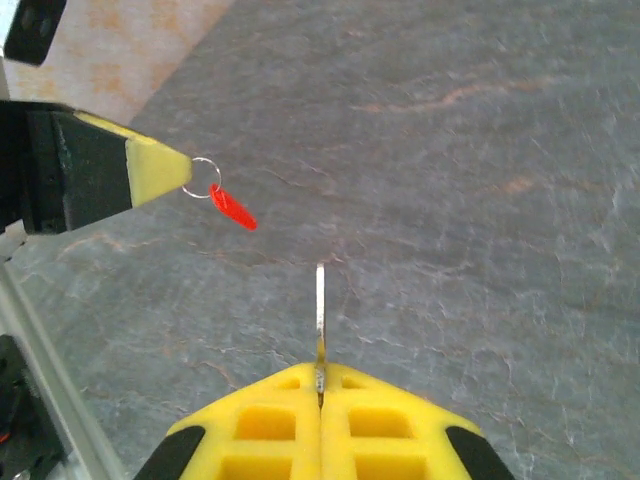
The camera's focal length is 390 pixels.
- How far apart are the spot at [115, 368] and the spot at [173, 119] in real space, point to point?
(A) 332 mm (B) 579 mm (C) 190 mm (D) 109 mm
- A
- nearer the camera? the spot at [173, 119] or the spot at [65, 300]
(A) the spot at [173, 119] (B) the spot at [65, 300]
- B
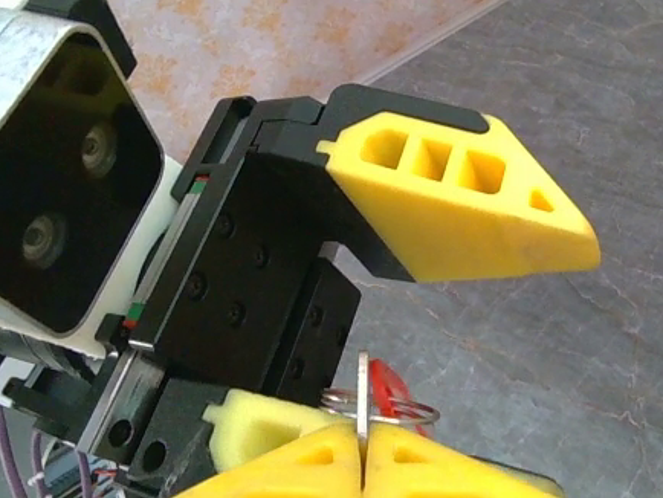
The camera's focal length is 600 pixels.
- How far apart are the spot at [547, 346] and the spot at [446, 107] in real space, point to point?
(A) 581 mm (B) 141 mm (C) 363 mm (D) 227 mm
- C
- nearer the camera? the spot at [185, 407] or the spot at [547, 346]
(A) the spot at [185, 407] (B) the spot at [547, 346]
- A
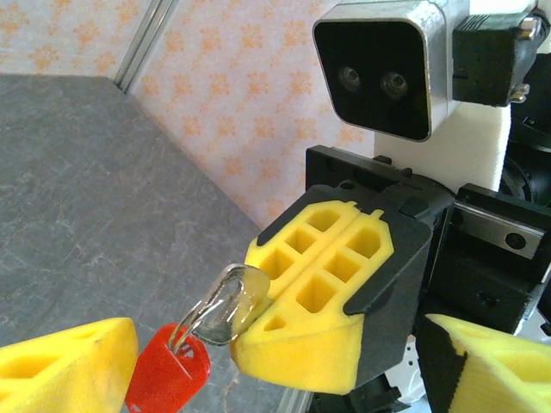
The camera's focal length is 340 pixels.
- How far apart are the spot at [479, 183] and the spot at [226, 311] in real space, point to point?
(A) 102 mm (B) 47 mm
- A
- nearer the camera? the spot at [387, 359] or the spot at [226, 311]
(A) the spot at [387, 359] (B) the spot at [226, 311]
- B
